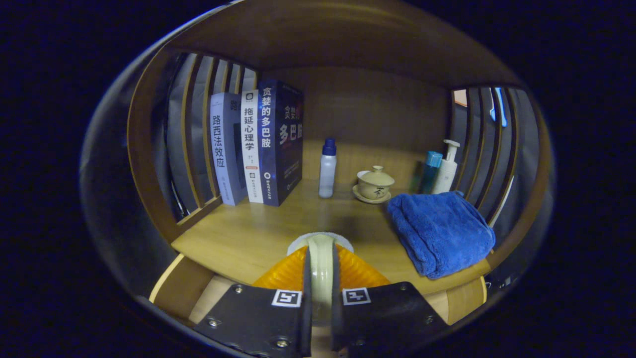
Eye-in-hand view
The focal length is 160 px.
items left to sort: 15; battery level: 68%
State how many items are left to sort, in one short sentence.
There are 15 items left to sort.
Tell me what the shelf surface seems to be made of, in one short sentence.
It seems to be made of light-coloured wood.
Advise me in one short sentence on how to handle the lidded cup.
Grip it gently and keep it upright so the loose lid and saucer don't slip off.
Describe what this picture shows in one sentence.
A gripper with orange-lined fingers faces a wooden shelf holding three upright books, some bottles, a lidded cup on a saucer and a folded blue towel.
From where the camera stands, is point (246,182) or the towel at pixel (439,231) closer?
the towel at pixel (439,231)
